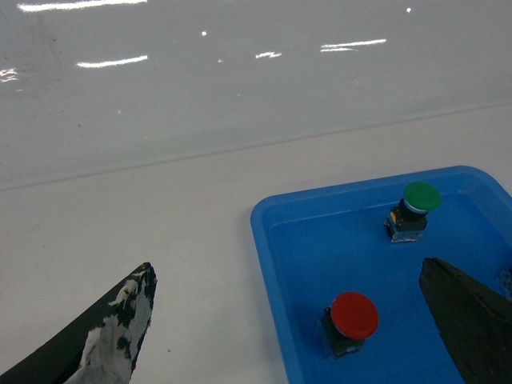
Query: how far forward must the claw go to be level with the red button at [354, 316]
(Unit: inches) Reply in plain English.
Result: For the fingertips to be even with the red button at [354, 316], the arm must advance 4.0 inches.
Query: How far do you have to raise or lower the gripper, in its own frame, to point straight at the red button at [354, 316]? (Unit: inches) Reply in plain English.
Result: The up/down move of the end effector in its own frame that lines it up with the red button at [354, 316] is 5.7 inches down.
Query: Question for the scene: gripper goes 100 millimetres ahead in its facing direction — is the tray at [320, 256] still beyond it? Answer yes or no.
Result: Yes
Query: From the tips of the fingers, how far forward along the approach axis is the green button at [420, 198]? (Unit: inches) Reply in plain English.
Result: Along where the gripper points, the separation between its tips and the green button at [420, 198] is 8.8 inches.
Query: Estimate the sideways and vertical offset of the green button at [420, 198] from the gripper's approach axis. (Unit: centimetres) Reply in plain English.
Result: Aligning the claw with the green button at [420, 198] in the end effector's frame takes 16.1 centimetres right and 10.4 centimetres down.
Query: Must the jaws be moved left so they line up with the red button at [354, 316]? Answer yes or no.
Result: No
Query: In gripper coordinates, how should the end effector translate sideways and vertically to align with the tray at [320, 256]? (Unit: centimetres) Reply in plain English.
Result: The sideways and vertical offset from the gripper's axis to the tray at [320, 256] is 6.0 centimetres right and 18.2 centimetres down.
